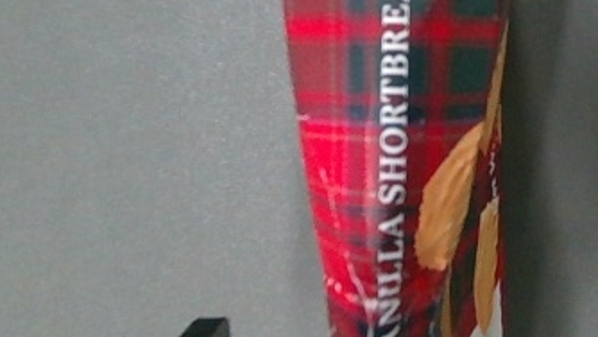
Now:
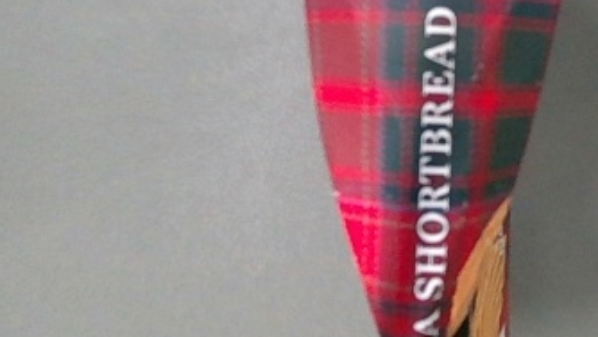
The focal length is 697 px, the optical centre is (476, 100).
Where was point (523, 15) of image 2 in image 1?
moved
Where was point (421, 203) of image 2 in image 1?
moved
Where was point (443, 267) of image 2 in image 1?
moved
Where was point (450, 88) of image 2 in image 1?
moved
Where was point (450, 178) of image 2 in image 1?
moved
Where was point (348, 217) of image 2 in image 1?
moved
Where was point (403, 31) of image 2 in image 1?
moved
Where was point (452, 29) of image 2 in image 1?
moved
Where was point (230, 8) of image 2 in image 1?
out of view
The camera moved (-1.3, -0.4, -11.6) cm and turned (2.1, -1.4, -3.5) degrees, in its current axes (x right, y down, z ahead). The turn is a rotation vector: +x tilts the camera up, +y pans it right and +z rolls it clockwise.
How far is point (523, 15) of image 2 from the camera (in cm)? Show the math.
In image 1: it moved, so can't triangulate
Depth by eye: about 10.3 cm
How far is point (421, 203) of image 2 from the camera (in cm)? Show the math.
In image 1: it moved, so can't triangulate
Depth by eye: about 10.4 cm
